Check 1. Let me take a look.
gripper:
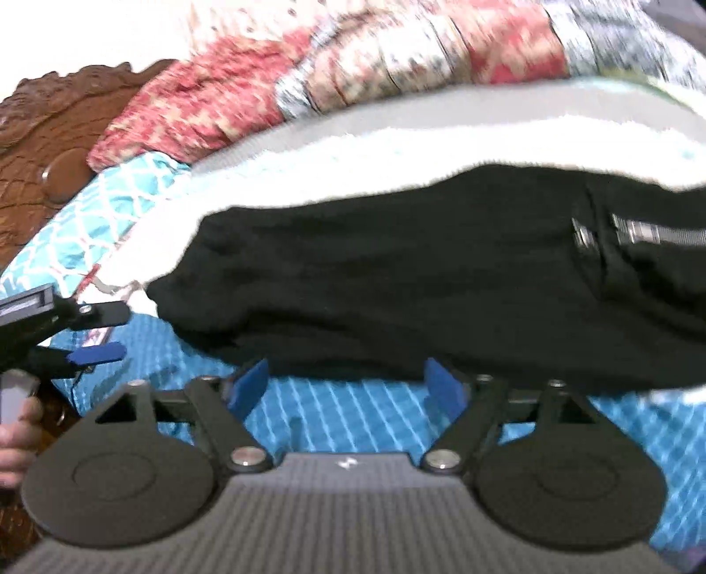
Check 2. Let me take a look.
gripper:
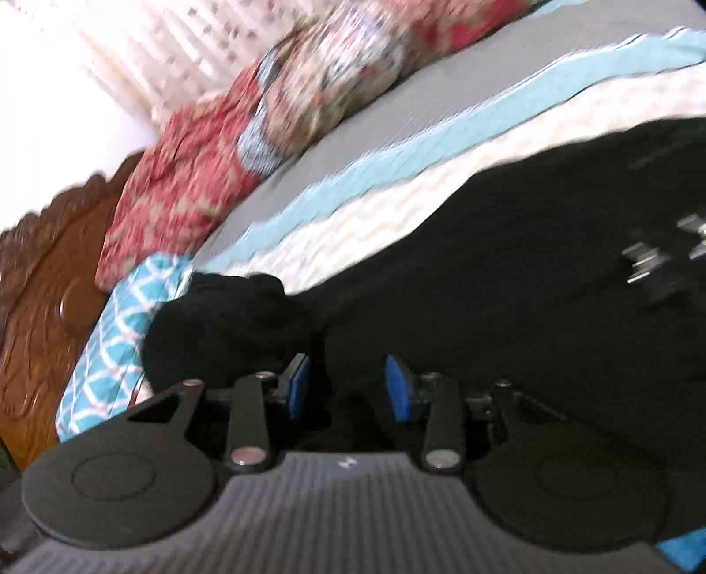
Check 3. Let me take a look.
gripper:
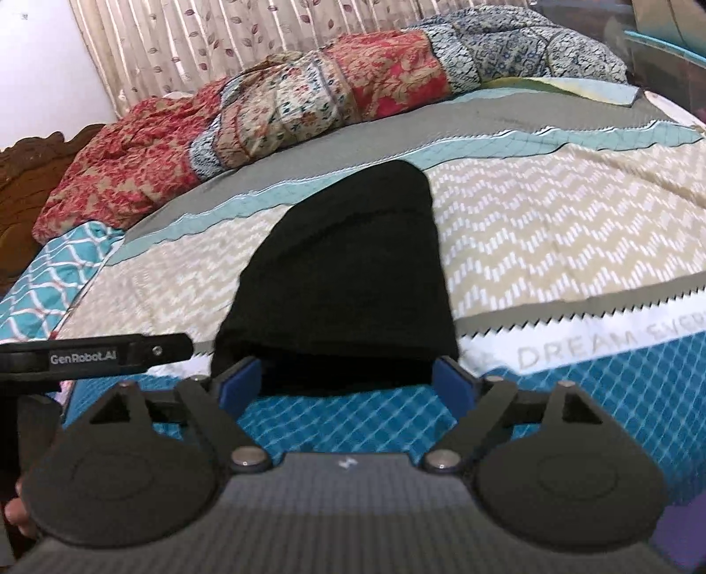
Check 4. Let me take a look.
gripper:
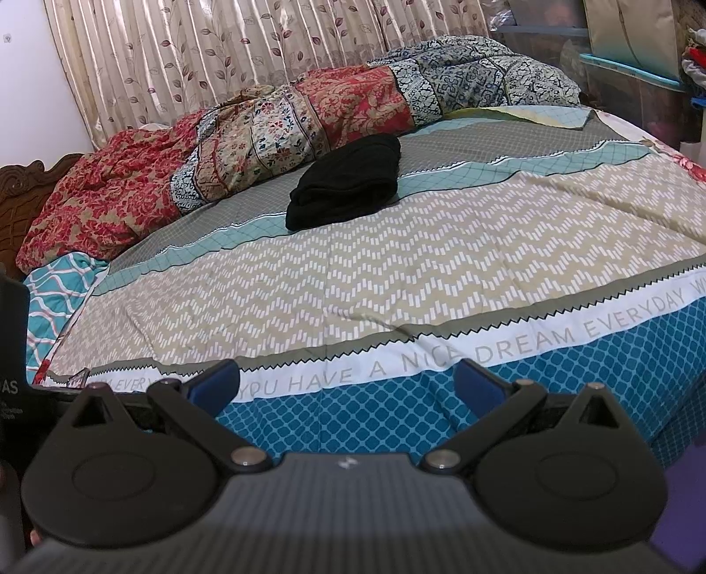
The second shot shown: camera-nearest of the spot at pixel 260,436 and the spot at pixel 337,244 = spot at pixel 260,436
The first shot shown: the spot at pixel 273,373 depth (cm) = 22.0
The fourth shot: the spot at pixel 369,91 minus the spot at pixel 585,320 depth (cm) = 46.0
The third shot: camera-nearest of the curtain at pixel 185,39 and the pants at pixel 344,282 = pants
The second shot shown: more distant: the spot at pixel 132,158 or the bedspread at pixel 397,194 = spot at pixel 132,158
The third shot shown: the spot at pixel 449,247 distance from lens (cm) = 30.2
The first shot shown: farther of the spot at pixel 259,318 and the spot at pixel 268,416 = spot at pixel 259,318
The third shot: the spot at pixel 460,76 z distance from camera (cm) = 59.5
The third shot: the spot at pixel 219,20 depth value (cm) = 95.6
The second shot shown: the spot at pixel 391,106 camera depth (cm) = 48.5
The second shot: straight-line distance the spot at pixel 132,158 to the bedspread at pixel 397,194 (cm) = 129.9
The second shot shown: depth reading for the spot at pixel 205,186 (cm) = 73.5
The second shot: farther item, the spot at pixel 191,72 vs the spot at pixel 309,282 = spot at pixel 191,72
